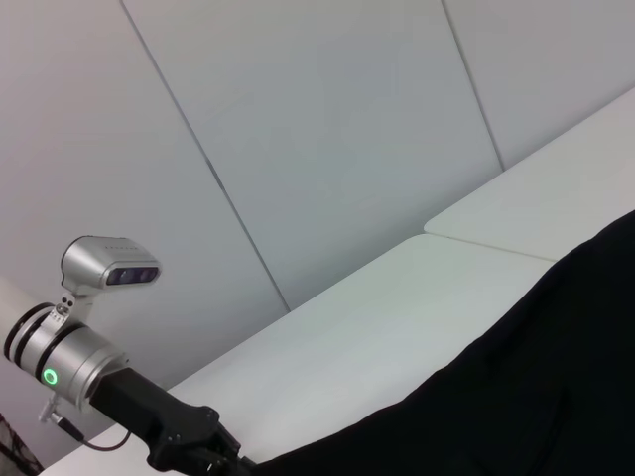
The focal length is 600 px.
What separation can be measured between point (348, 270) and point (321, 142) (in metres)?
0.197

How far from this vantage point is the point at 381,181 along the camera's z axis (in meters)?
0.897

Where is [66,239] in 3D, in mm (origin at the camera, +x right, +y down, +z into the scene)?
(-329, -1, 779)

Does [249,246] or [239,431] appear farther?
[249,246]

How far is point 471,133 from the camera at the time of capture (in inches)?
36.57

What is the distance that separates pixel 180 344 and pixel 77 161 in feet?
0.938

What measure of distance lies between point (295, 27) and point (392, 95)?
0.170 m

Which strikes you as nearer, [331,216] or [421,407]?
[421,407]

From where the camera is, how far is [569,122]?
38.62 inches

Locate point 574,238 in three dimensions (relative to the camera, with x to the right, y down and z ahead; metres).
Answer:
(0.269, -0.002, 0.647)

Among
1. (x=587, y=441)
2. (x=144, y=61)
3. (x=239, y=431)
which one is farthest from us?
(x=144, y=61)

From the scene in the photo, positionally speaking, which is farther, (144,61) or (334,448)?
(144,61)

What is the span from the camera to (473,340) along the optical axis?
1.839 feet

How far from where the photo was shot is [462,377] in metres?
0.511

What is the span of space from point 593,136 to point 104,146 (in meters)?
0.685

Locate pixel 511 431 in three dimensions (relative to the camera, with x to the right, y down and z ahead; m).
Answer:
(0.134, 0.137, 0.432)

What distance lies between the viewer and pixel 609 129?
0.885m

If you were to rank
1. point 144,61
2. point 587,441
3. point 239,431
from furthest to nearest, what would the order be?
1. point 144,61
2. point 239,431
3. point 587,441

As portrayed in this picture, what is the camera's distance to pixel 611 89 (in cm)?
99.6

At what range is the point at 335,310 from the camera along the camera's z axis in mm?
763

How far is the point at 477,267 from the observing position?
693 mm

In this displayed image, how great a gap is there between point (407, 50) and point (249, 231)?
0.344 metres

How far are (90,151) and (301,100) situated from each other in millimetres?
283
